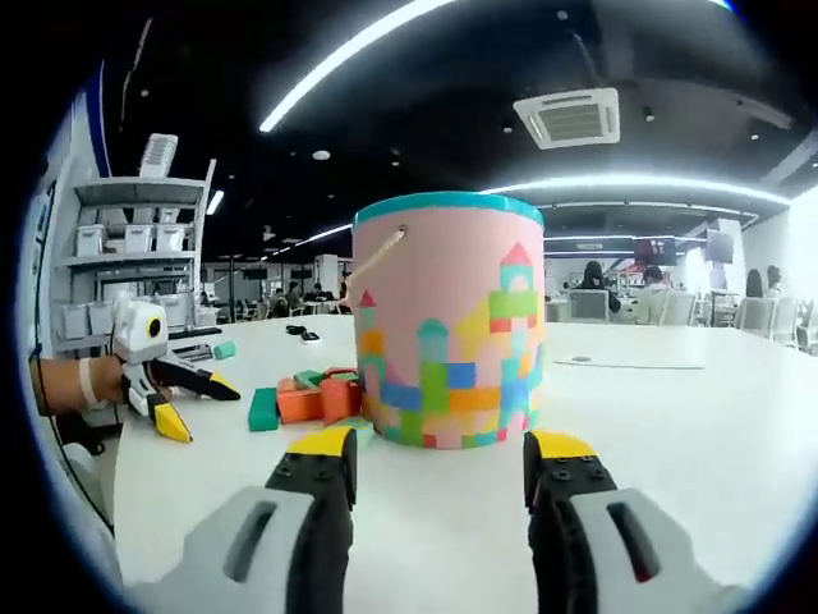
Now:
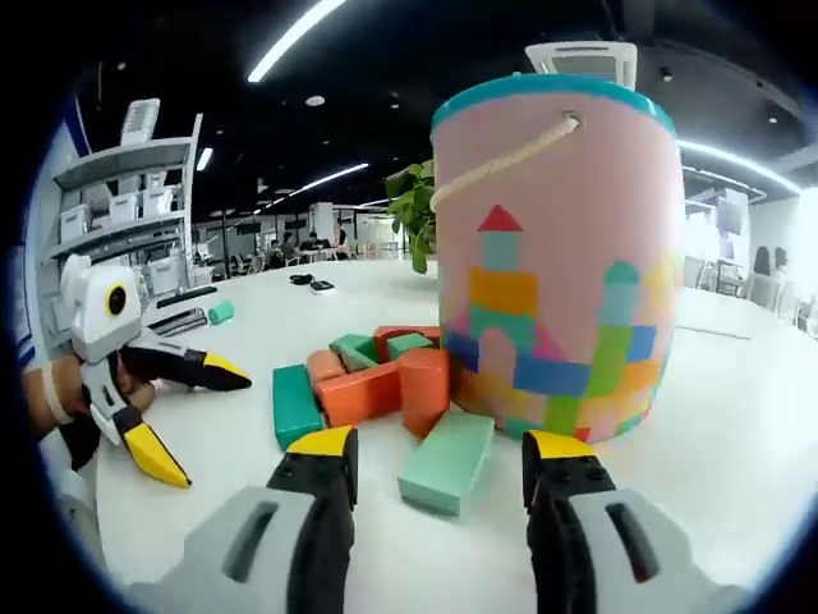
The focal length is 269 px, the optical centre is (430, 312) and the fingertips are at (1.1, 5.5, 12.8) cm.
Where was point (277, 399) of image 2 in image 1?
[254, 406]
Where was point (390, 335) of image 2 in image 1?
[334, 372]
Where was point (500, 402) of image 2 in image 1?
[376, 412]
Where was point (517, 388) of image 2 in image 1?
[382, 403]
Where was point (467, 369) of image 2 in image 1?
[363, 392]
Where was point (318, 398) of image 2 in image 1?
[278, 406]
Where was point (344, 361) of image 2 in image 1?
[297, 385]
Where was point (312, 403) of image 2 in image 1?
[274, 410]
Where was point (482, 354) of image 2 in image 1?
[366, 382]
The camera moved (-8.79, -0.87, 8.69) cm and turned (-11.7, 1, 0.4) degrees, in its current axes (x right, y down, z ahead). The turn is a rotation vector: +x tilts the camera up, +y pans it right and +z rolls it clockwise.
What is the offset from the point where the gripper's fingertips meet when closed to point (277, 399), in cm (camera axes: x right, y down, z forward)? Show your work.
Same point in image 1: (254, 406)
Lens distortion: too large to triangulate
Depth by eye ≈ 15.3 cm
Right of the camera ≈ -10.2 cm
Down from the camera ≈ 5.9 cm
Offset = (right, down, depth) - fingertips = (-10.2, 5.9, 15.3) - (1.1, 5.5, 12.8) = (-11.3, 0.4, 2.5) cm
Would closing now pinch that exact spot? no
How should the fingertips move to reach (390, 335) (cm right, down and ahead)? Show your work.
Same point in image 1: (334, 372)
Lens distortion: too large to triangulate
Depth by eye ≈ 23.6 cm
Right of the camera = (x - centre x) × depth / focal length = (390 - 430) × 23.6 / 269 = -3.5 cm
Down from the camera = (y - centre y) × depth / focal length = (335 - 312) × 23.6 / 269 = 2.0 cm
Offset = (right, down, depth) - fingertips = (-3.5, 2.0, 23.6) - (1.1, 5.5, 12.8) = (-4.6, -3.5, 10.8) cm
Would closing now pinch that exact spot? no
